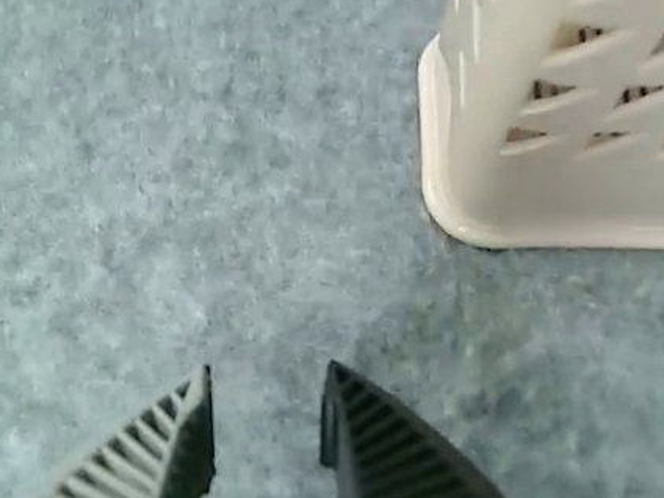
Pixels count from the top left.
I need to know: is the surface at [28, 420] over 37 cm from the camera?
no
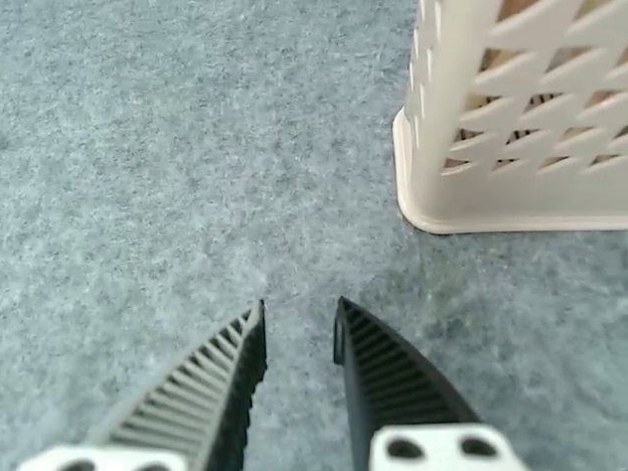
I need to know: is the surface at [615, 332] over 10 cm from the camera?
yes
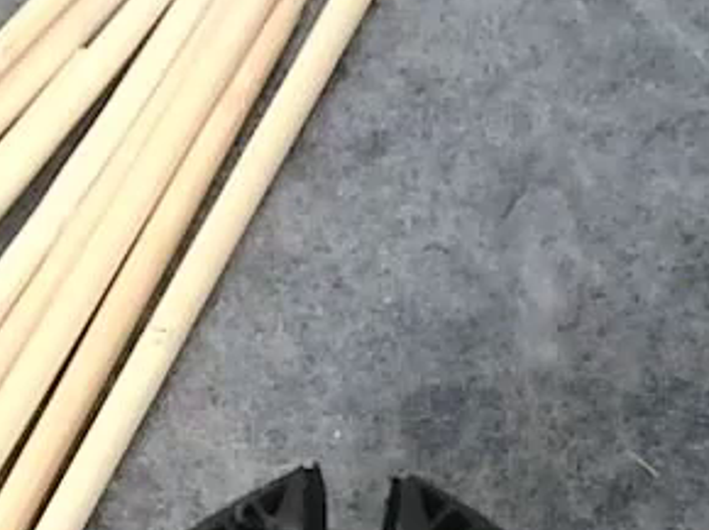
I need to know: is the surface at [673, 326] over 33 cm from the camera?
no
